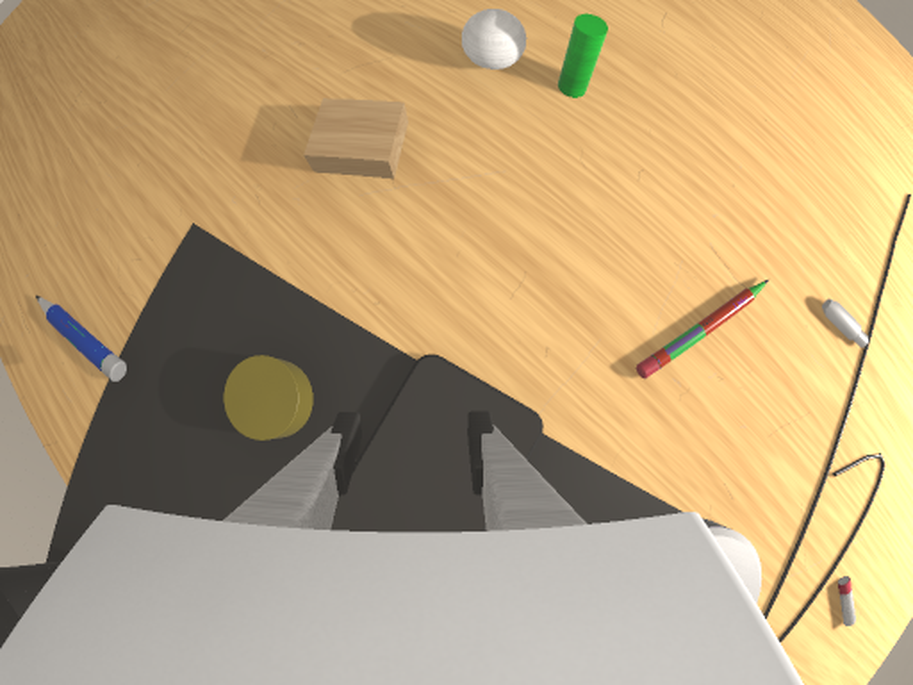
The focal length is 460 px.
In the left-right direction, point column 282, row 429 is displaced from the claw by 7.4 centimeters left.
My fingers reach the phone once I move 0.2 centimeters right, 6.7 centimeters down and 8.4 centimeters forward.
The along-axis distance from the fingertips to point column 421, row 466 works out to 8.1 centimeters.
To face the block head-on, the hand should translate 4.0 centimeters left and 9.5 centimeters up.
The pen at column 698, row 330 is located 18.9 centimeters from the end effector's fingertips.
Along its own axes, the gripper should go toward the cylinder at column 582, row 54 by 9.2 centimeters right and 14.9 centimeters up.
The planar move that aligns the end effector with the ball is 4.2 centimeters right and 16.1 centimeters up.
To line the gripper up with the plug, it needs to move 28.0 centimeters right.
